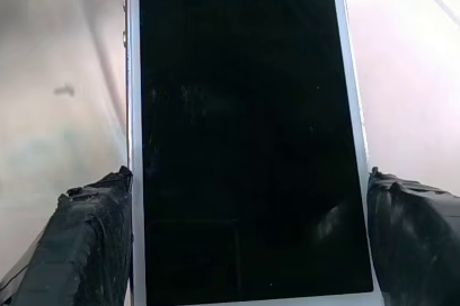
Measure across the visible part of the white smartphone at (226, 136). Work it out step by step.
Physical span ~ 5.3 cm
Opposite edges: (130, 145), (361, 125)
Span in pixels = sqrt((361 - 130)**2 + (145 - 125)**2) = 232 px
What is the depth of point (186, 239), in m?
0.093
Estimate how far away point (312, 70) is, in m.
0.105
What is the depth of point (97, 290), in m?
0.067
